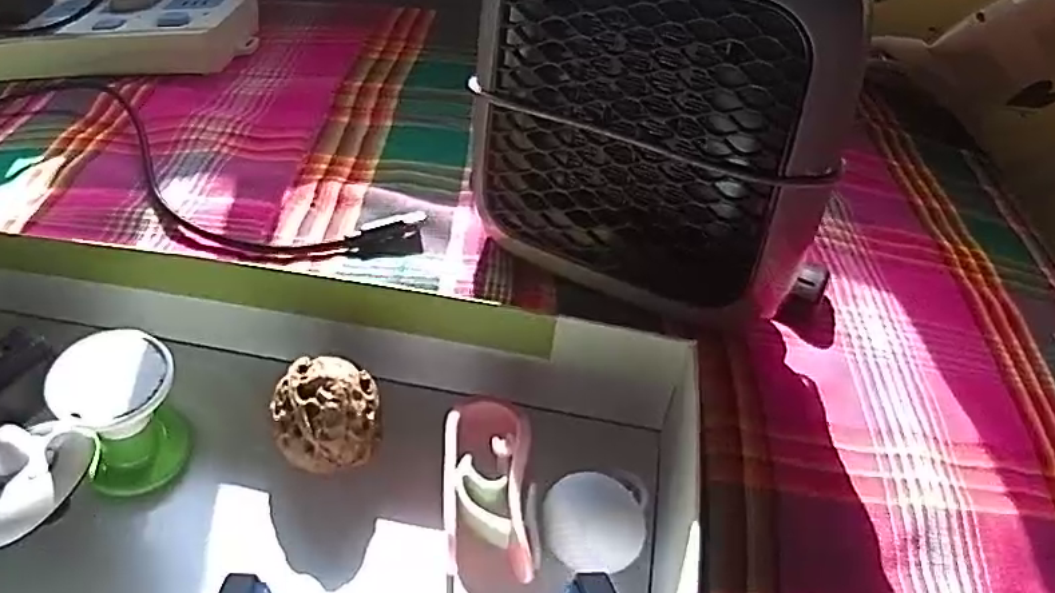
Suppose a light puff of air blows the white knobbed lid slightly toward the camera's left. Do the white knobbed lid and the white ball end up closer together or further apart?
[1] further apart [2] closer together
Answer: [1]
Which one, the walnut or the white knobbed lid, is not the leftmost of the two?
[1] the walnut [2] the white knobbed lid
Answer: [1]
Sliding the walnut straight sideways in the image until it meets the white ball, which direction would it travel: left or right?
[1] right [2] left
Answer: [1]
